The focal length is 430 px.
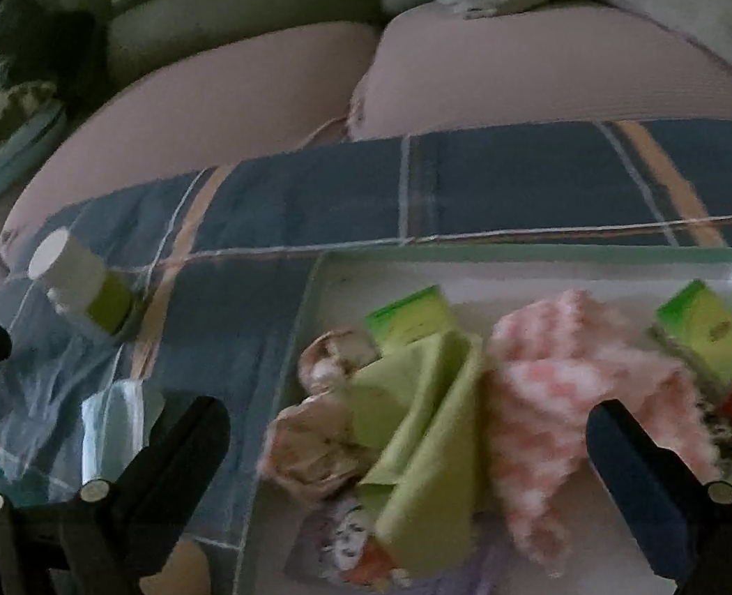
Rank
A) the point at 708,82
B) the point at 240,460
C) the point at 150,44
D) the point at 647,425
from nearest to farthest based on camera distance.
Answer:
1. the point at 647,425
2. the point at 240,460
3. the point at 708,82
4. the point at 150,44

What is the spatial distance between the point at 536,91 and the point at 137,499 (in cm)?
49.1

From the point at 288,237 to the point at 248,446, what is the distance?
16.4 centimetres

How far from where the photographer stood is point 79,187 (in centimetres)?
54.9

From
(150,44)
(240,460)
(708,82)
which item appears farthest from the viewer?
(150,44)

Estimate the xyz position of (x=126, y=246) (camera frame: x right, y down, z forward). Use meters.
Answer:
(-0.249, -0.049, 0.393)

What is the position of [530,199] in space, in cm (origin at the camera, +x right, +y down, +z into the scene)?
(12.3, -7.3, 29.9)

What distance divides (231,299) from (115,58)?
0.996 m

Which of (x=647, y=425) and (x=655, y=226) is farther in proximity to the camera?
(x=655, y=226)

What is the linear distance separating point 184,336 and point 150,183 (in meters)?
0.269

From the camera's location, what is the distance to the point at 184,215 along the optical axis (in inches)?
15.43

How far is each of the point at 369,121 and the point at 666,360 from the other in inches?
16.27

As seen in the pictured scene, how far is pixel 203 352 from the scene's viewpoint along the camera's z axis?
285 mm

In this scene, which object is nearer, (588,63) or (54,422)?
(54,422)

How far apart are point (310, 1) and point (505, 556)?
0.968 m

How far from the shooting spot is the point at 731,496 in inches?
2.10

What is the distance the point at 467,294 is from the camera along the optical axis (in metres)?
0.258

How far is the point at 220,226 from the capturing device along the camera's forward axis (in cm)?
36.1

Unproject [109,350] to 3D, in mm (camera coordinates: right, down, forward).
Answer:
(-216, 46, 312)

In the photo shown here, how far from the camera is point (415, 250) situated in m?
0.261

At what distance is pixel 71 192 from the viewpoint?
55.1 centimetres

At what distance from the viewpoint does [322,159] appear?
393 millimetres

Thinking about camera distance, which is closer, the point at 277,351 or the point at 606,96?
the point at 277,351
